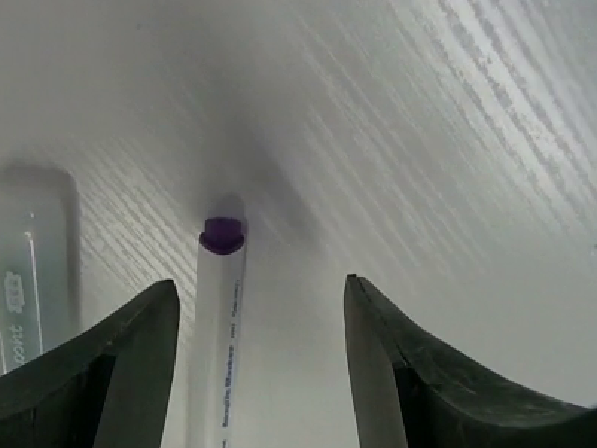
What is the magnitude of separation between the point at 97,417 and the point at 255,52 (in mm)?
99

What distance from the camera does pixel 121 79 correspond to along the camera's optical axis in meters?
0.152

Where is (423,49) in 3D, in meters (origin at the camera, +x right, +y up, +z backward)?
(0.032, 0.044, -0.150)

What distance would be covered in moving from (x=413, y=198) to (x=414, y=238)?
13 millimetres

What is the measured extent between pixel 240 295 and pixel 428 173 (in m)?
0.065

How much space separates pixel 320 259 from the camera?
0.570 feet

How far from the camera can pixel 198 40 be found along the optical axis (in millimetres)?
148

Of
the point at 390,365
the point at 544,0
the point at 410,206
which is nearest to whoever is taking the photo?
the point at 390,365

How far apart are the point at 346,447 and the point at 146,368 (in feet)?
0.366

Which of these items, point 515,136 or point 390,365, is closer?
point 390,365

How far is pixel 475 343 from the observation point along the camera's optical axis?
0.186m

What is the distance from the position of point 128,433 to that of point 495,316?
122 mm

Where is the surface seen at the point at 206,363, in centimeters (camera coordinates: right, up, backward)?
(-2.9, -4.4, -18.6)

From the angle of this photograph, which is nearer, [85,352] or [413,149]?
[85,352]

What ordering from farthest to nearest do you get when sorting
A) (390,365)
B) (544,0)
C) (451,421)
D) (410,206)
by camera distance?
(410,206), (544,0), (390,365), (451,421)

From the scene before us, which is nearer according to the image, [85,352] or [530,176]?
[85,352]

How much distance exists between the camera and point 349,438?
0.658 feet

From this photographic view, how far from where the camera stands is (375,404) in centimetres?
10.0

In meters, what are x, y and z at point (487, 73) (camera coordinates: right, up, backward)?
(0.049, 0.039, -0.153)

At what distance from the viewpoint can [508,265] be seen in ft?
0.575

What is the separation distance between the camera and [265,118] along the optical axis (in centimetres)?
15.6

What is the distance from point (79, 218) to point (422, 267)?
0.100 meters

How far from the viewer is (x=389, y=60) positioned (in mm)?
151
